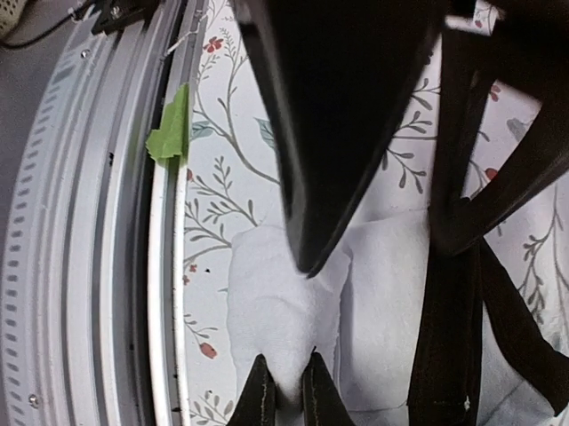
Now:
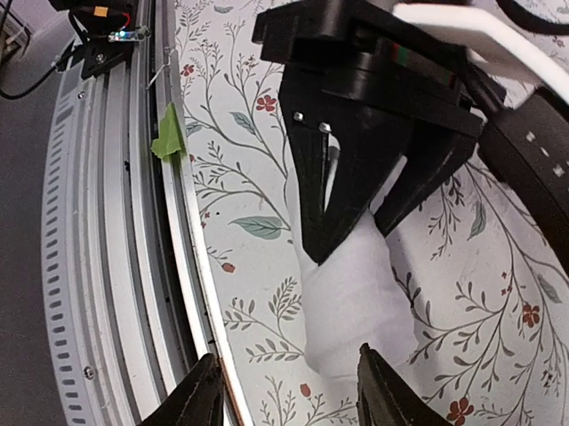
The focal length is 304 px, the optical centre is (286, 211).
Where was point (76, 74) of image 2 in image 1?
[89, 28]
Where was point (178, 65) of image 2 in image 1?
[204, 35]
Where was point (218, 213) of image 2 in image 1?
[207, 270]
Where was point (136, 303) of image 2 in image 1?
[91, 347]
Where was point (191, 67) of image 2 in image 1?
[219, 41]
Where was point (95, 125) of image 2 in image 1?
[89, 95]
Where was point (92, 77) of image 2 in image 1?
[103, 34]
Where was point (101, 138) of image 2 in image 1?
[92, 114]
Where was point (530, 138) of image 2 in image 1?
moved
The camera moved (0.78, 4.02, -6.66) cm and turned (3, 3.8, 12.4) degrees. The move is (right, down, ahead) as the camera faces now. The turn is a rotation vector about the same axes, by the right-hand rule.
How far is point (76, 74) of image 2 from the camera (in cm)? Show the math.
Same point in image 1: (89, 28)
Lens distortion: too large to triangulate
Depth ≈ 28.5 cm
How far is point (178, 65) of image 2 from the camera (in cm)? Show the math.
Same point in image 1: (204, 35)
Lens distortion: too large to triangulate
Depth ≈ 25.0 cm
